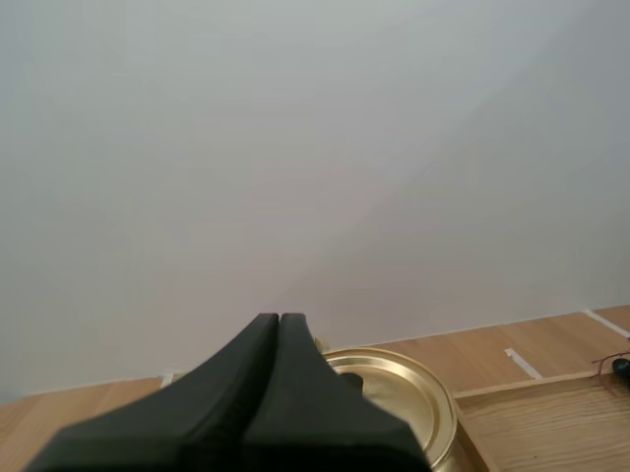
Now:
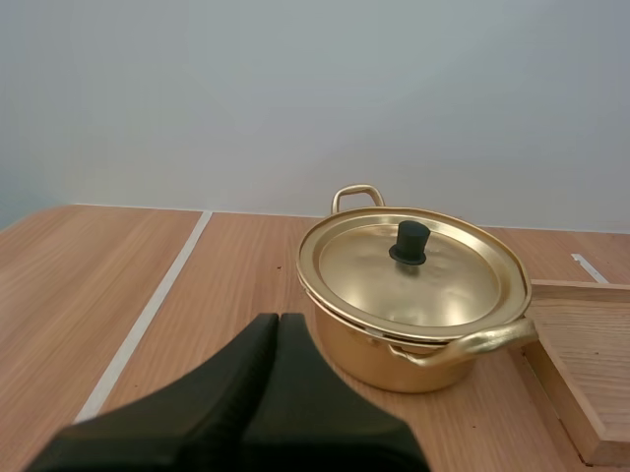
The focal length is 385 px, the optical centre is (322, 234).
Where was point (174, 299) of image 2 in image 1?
out of view
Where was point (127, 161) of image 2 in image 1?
[86, 342]
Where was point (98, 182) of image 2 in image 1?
[58, 366]
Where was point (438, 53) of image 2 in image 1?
[348, 208]
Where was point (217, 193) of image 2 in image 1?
[176, 355]
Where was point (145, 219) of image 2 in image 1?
[107, 396]
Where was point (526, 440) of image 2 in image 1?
out of view
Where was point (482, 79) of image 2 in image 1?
[389, 220]
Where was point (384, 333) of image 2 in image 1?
out of view
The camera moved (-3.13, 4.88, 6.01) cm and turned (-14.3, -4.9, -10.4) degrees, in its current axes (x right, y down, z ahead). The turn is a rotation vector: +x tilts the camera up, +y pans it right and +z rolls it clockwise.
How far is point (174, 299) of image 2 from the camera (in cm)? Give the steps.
In image 1: out of view, so can't triangulate
Estimated depth ≈ 34.8 cm
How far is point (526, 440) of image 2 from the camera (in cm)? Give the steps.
In image 1: out of view, so can't triangulate
Estimated depth ≈ 24.4 cm
